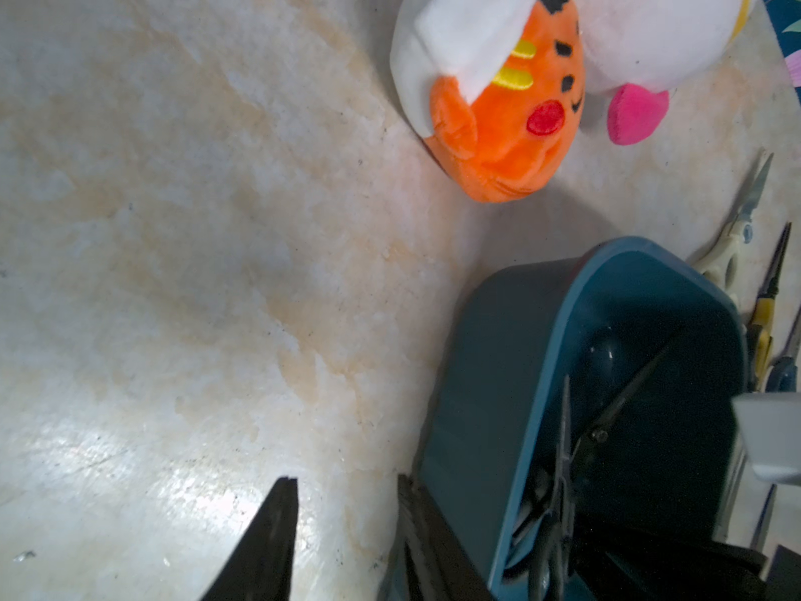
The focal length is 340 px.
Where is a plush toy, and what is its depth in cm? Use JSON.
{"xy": [487, 59], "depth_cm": 11.1}
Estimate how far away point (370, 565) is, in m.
0.173
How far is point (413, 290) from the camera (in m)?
0.172
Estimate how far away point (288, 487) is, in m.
0.088
